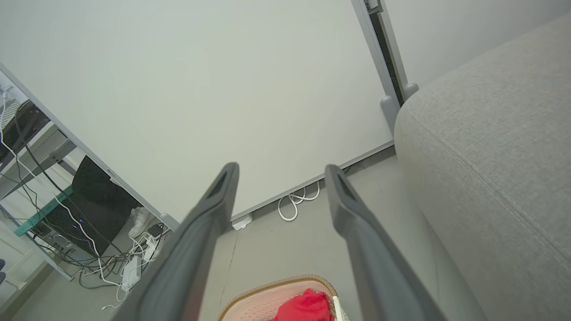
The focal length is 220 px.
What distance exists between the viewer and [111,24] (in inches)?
22.15

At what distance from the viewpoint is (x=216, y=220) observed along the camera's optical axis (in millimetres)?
81

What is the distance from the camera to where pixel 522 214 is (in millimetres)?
185

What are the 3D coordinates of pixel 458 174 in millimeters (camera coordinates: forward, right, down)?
(262, 215, 19)

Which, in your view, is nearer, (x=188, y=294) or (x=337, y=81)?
(x=188, y=294)

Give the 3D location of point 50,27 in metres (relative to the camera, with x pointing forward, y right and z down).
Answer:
(0.557, -0.642, -0.361)

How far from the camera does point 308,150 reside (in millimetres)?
773

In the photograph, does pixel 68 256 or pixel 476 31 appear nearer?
pixel 476 31

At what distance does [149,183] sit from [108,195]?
0.991 metres

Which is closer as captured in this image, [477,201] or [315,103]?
[477,201]

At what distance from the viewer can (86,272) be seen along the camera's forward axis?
1.446 meters

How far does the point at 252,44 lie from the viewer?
1.968 feet

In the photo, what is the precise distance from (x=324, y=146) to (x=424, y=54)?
402mm

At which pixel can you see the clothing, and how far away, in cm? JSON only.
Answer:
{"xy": [308, 305], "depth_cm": 44.7}

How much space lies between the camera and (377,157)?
853 mm

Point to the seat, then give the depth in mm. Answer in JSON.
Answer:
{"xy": [490, 147], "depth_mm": 237}

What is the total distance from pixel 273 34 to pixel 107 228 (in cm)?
174.4

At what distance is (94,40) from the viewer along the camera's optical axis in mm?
579

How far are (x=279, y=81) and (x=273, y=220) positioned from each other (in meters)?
0.545
